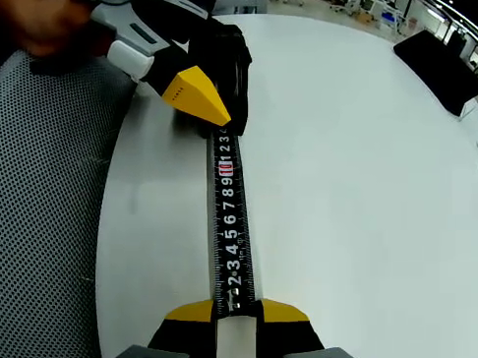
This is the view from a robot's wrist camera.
- Let's figure out how wide the tape measure @ 233,280 is. Use millimetres.
- 20 mm
- From the camera, how far is the tape measure @ 233,280 (millimetres)?
- 110 mm
